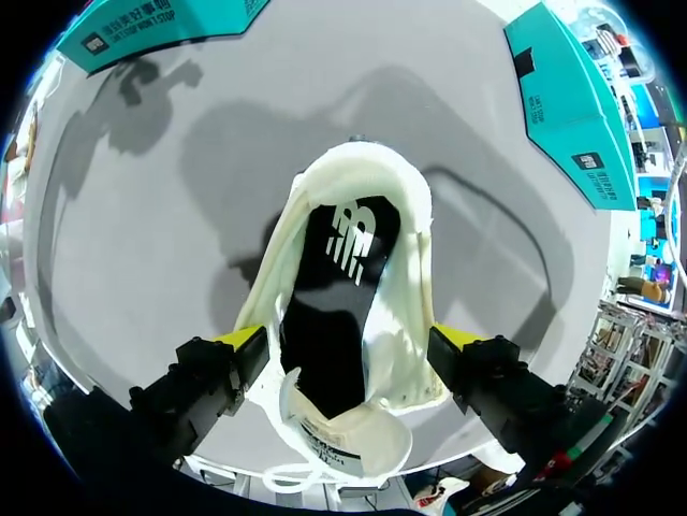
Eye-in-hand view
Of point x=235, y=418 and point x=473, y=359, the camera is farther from point x=235, y=418.
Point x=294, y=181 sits eighteen centimetres from the camera.
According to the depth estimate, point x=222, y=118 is seventeen centimetres from the camera.
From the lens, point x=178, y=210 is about seventeen centimetres away.
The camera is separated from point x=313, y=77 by eighteen centimetres.
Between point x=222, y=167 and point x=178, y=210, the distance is six centimetres.
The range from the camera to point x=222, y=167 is seventeen centimetres.
